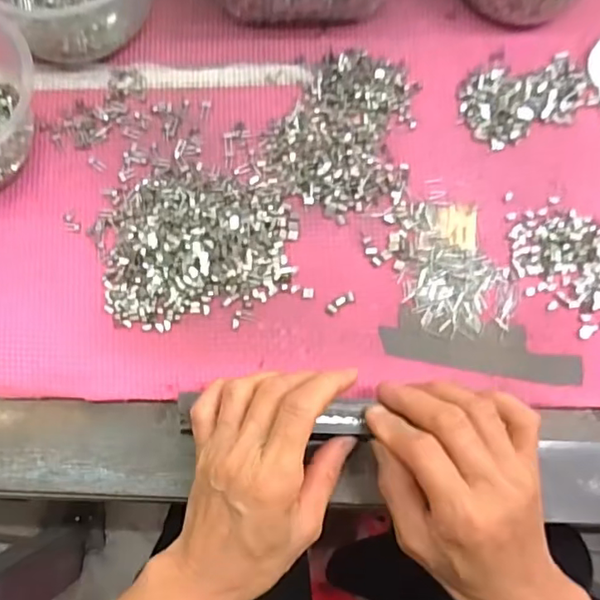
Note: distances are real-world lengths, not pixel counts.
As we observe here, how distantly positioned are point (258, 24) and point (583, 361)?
316 millimetres

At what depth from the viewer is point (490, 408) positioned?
1.033ft

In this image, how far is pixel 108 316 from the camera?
35.1 cm

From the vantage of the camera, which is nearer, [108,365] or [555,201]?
[108,365]

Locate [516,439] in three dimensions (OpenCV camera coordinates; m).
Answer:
(0.114, 0.077, 0.317)

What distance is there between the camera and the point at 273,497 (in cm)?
27.2

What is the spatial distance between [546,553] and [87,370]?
11.17 inches

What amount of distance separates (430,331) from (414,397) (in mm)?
69

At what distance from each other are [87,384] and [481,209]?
28.1 cm

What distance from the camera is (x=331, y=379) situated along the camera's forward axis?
0.981 feet

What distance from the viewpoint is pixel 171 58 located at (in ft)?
1.407

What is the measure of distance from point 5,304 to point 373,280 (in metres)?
0.238

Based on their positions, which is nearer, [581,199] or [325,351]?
[325,351]

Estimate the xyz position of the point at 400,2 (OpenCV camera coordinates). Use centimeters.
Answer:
(6.5, -20.5, 46.8)

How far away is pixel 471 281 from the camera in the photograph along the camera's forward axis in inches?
15.40

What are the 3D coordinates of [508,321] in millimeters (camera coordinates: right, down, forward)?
(127, 18, 385)

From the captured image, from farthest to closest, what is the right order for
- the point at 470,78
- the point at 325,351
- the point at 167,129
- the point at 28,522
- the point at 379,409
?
the point at 28,522, the point at 470,78, the point at 167,129, the point at 325,351, the point at 379,409

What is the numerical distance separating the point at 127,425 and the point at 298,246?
6.33 inches

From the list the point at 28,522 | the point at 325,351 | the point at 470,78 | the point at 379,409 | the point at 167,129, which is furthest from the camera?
the point at 28,522

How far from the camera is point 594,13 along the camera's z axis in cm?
48.0

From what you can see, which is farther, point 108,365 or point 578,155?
point 578,155

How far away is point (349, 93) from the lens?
426 millimetres

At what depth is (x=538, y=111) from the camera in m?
0.440
